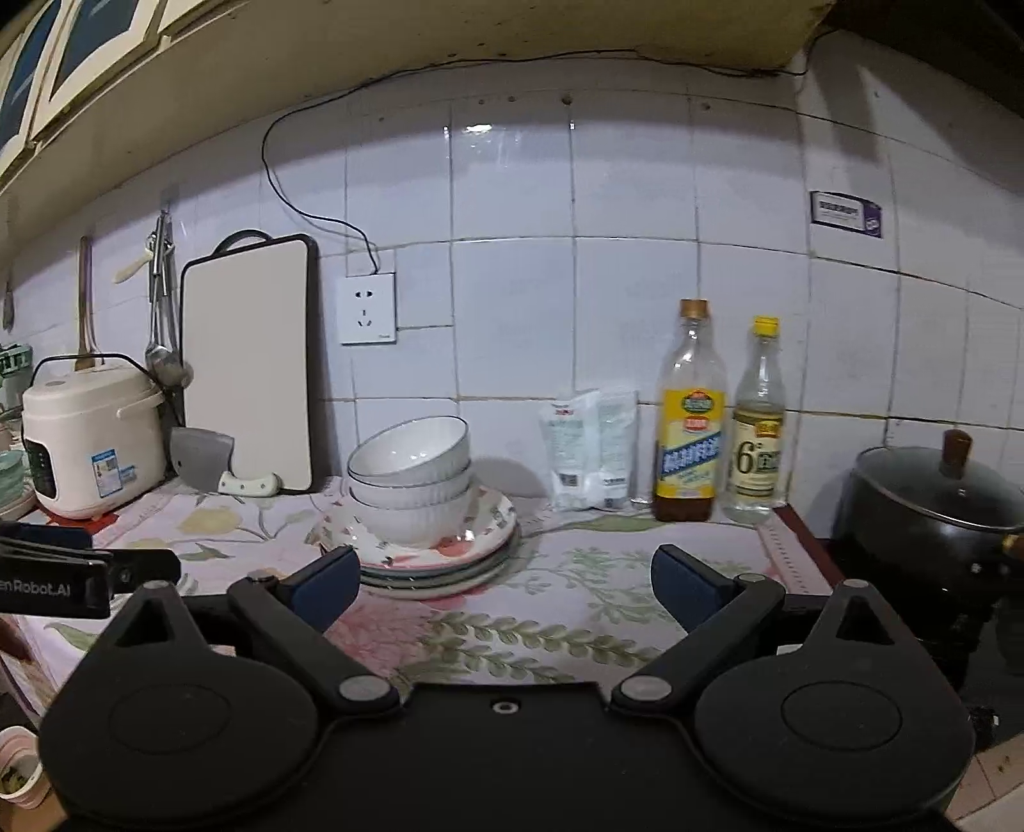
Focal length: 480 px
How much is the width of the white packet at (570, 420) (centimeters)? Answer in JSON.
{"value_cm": 6.2}
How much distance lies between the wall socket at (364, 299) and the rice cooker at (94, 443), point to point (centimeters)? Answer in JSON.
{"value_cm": 46.6}
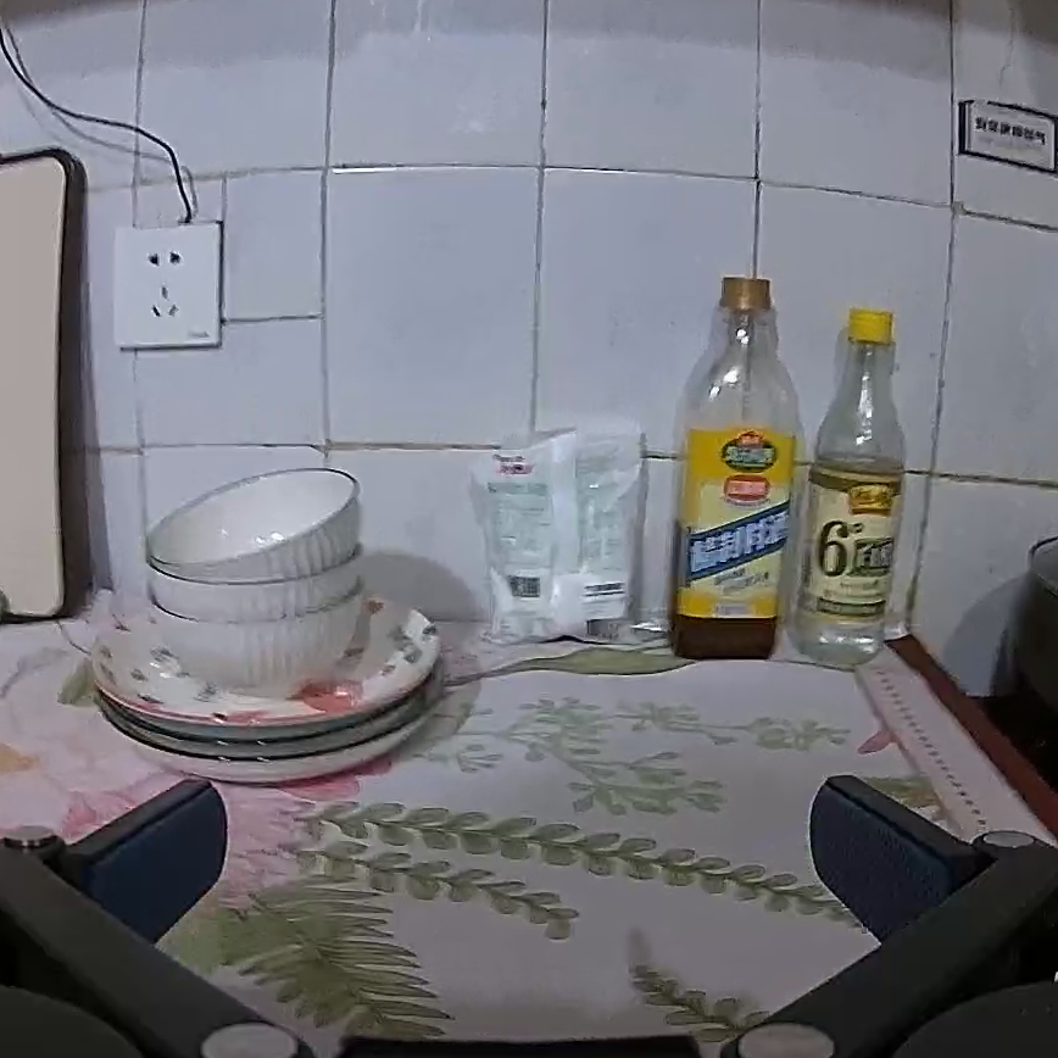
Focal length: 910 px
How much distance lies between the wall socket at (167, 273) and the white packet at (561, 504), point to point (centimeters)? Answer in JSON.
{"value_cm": 33.7}
